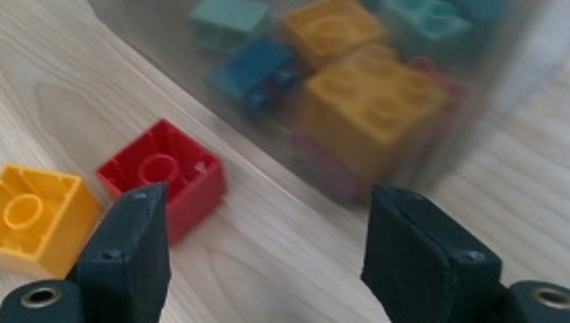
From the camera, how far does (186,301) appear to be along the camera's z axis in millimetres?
139

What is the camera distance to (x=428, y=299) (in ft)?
0.26

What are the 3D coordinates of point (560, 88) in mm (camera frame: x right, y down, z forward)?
(108, -28, 192)

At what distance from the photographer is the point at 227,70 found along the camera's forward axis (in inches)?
6.94

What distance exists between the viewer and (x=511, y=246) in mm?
150

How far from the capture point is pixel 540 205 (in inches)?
6.26

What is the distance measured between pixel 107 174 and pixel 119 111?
0.06 metres

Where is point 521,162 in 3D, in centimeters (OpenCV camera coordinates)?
(8.4, 0.1, 17.0)

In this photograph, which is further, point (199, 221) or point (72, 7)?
point (72, 7)

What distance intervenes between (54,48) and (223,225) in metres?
0.14

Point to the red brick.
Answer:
(164, 174)

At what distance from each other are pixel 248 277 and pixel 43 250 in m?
0.07

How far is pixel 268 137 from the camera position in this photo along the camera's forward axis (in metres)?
0.17

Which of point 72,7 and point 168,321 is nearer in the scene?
point 168,321

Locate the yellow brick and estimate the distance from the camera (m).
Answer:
(25,217), 0.139 m

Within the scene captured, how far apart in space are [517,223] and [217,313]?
4.05 inches

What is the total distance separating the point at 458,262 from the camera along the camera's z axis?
7.2cm

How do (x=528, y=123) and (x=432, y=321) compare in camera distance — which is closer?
(x=432, y=321)

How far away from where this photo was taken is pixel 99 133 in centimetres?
18.4
